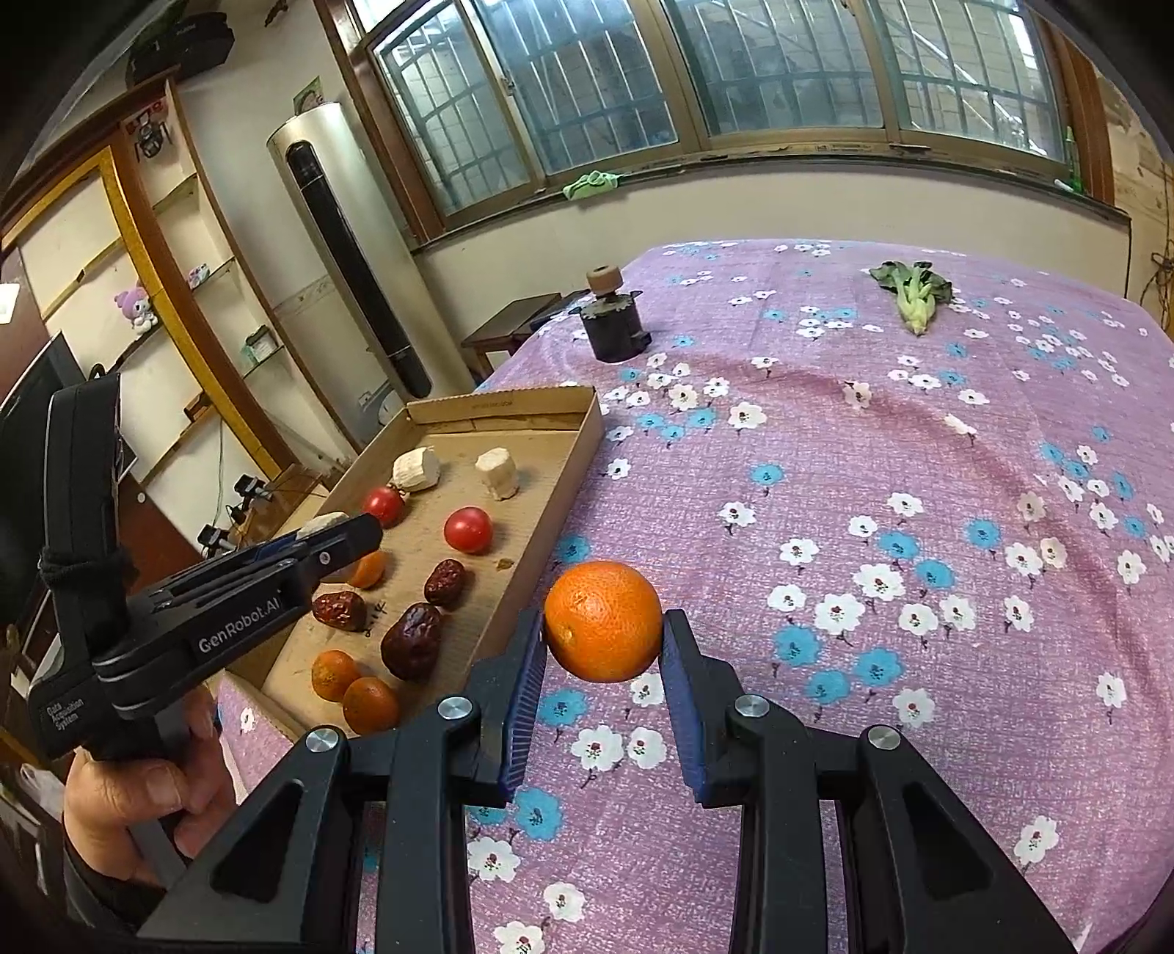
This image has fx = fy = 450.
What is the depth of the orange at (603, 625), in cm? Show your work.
Actual span ≈ 3.2 cm
Opposite edges: (603, 561), (603, 682)
Span in pixels = 682 - 561 = 121 px
Distance = focal length · actual span / span in pixels = 450 · 3.2 / 121 = 11.9 cm
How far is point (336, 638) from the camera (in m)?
0.265
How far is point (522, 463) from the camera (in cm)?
34.7
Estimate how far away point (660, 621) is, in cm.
11.4
